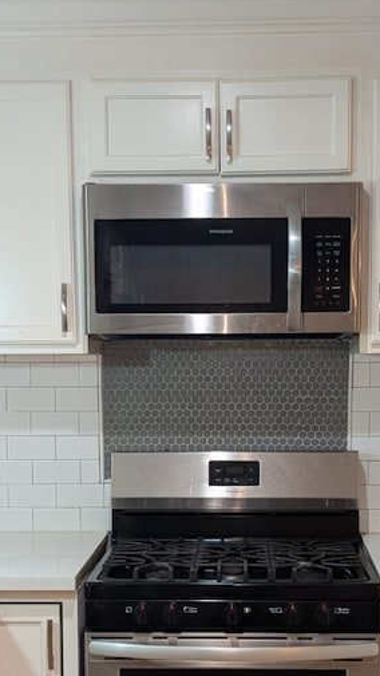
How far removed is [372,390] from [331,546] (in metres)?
0.51

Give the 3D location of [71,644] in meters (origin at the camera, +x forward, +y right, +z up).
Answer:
(2.55, -0.30, -0.78)

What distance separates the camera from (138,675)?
2.52m

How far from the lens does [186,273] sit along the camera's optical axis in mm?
2814

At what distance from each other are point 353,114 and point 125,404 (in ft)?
3.50

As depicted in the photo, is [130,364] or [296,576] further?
[130,364]

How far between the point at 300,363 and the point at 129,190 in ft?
2.45

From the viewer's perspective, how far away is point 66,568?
2609mm

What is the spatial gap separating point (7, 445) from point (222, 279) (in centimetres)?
89

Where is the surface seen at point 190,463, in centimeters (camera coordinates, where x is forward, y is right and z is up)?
(307, 0, -38)

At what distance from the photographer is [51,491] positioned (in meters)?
3.15

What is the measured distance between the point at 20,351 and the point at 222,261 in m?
0.62

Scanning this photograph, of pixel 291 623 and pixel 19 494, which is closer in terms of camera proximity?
pixel 291 623

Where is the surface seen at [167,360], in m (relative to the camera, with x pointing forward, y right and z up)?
(3.14, -0.07, -0.07)

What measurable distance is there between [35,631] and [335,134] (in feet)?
5.05

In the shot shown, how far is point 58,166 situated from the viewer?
288 cm

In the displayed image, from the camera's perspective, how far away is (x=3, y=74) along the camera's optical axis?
2889 mm

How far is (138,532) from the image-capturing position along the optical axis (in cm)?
305

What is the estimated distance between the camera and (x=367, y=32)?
286 cm

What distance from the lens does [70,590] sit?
100 inches

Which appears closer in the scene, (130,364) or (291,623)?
(291,623)
